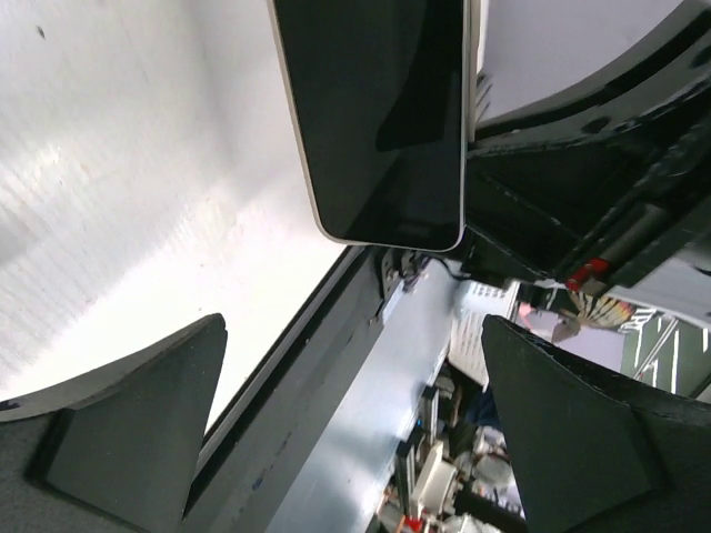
How far away does the point at (x=239, y=287) sit from the point where this was shot? 26.3 centimetres.
Compute the depth of the point at (x=340, y=492) in camera coordinates. 56.4 centimetres.
Guess how far the point at (x=262, y=295) is from the lens. 28.8 centimetres.
Need the closer of the point at (x=146, y=485) and the point at (x=384, y=297) to the camera. The point at (x=146, y=485).
Which of the point at (x=236, y=29) and the point at (x=618, y=247) is the camera farther from? The point at (x=236, y=29).
